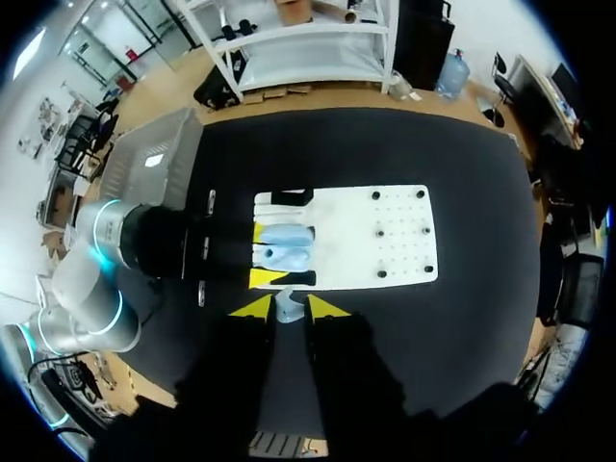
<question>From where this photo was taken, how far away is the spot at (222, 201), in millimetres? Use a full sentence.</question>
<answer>From the lens, the spot at (222, 201) is about 356 millimetres away.</answer>
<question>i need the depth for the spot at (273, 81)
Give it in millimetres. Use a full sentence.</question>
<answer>The estimated depth of the spot at (273, 81) from the camera is 1228 millimetres.</answer>
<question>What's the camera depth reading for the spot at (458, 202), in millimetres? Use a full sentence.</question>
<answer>The camera depth at the spot at (458, 202) is 278 millimetres.</answer>
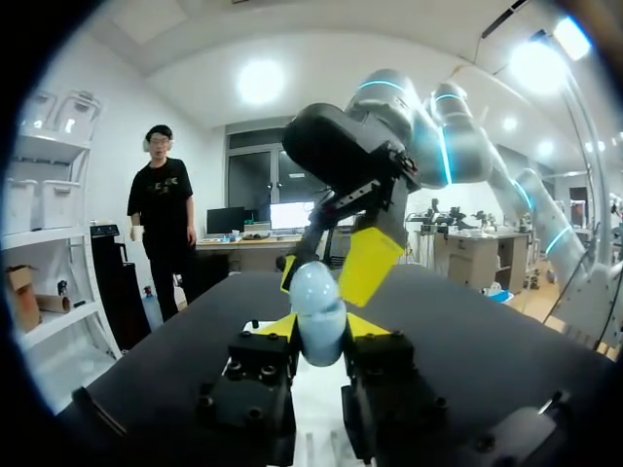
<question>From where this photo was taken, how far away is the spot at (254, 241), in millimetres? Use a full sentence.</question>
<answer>From the lens, the spot at (254, 241) is about 2137 millimetres away.</answer>
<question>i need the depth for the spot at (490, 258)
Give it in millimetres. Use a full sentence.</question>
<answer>The estimated depth of the spot at (490, 258) from the camera is 1278 millimetres.</answer>
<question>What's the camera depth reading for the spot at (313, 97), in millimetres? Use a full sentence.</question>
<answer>The camera depth at the spot at (313, 97) is 2178 millimetres.</answer>
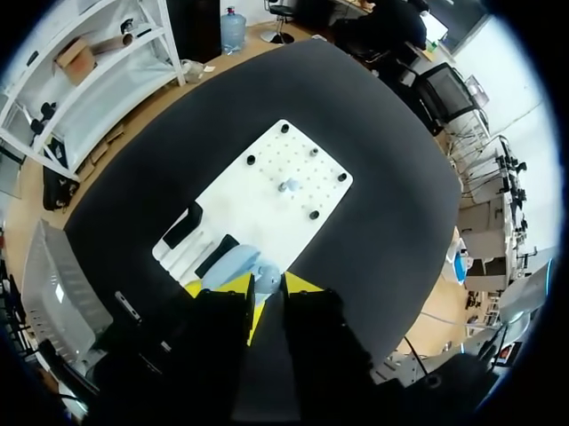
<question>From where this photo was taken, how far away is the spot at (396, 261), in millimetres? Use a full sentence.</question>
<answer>From the lens, the spot at (396, 261) is about 281 millimetres away.</answer>
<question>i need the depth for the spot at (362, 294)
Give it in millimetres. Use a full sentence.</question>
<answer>The estimated depth of the spot at (362, 294) from the camera is 259 millimetres.</answer>
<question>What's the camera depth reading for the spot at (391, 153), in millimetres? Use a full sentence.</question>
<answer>The camera depth at the spot at (391, 153) is 329 millimetres.</answer>
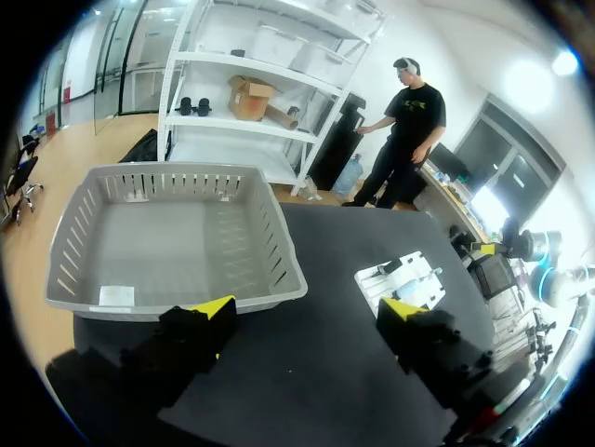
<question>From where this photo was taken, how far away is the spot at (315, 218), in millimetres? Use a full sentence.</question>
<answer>From the lens, the spot at (315, 218) is about 422 millimetres away.</answer>
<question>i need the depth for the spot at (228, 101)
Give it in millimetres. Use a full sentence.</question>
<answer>The estimated depth of the spot at (228, 101) from the camera is 1238 millimetres.</answer>
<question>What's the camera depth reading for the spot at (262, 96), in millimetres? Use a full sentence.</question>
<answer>The camera depth at the spot at (262, 96) is 968 millimetres.</answer>
